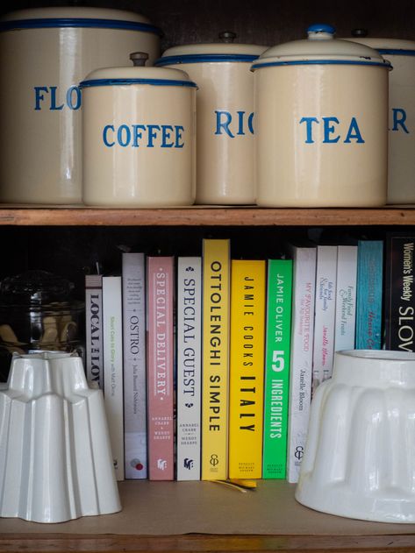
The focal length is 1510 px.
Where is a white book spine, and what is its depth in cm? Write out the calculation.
Pixel: (301, 356)
Edges: (294, 482), (306, 247)
Apparent size = √((306 − 294)² + (482 − 247)²) = 235 px
Actual size ≈ 27.2 cm
Distance from the camera = focal length × actual size ÷ apparent size = 1510 × 27.2 ÷ 235 = 174.8 cm
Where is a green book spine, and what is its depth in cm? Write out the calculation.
Pixel: (276, 366)
Edges: (273, 477), (280, 259)
Apparent size = √((280 − 273)² + (477 − 259)²) = 218 px
Actual size ≈ 25.3 cm
Distance from the camera = focal length × actual size ÷ apparent size = 1510 × 25.3 ÷ 218 = 175.2 cm
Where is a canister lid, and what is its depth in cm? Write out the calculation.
Pixel: (320, 52)
Edges: (254, 62), (389, 62)
Apparent size = 389 − 254 = 135 px
Actual size ≈ 14.2 cm
Distance from the camera = focal length × actual size ÷ apparent size = 1510 × 14.2 ÷ 135 = 158.8 cm
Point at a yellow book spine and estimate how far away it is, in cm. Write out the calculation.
Pixel: (216, 358)
Edges: (214, 479), (216, 239)
Apparent size = √((216 − 214)² + (479 − 239)²) = 240 px
Actual size ≈ 27.9 cm
Distance from the camera = focal length × actual size ÷ apparent size = 1510 × 27.9 ÷ 240 = 175.5 cm
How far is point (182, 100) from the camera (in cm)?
162.2
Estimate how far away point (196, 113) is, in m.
1.688
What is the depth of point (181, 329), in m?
1.755
